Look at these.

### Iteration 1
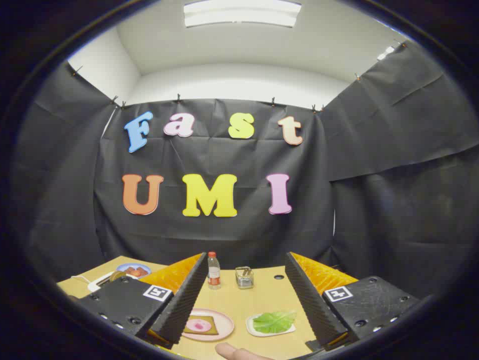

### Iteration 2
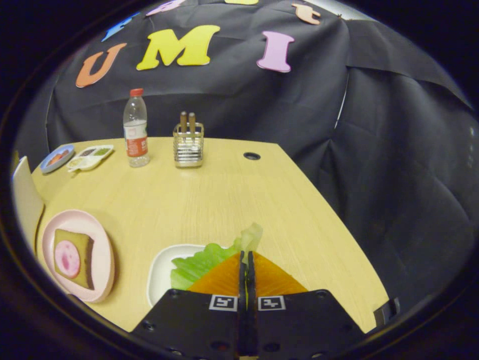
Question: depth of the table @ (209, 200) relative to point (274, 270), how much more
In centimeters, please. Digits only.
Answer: 21.8

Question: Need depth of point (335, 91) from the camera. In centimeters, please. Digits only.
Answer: 60.4

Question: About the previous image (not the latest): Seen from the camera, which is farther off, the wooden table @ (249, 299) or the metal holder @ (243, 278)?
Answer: metal holder

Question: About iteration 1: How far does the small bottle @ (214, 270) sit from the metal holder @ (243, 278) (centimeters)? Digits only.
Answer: 14.6

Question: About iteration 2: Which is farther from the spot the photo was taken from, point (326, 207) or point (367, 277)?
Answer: point (326, 207)

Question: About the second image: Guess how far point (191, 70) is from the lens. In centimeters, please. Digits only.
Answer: 52.7

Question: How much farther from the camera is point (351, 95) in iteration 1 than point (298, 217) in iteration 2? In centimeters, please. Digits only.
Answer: 48.7

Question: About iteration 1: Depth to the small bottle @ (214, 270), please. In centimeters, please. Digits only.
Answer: 57.8

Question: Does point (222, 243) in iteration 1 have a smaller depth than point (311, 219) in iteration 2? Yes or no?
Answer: No.

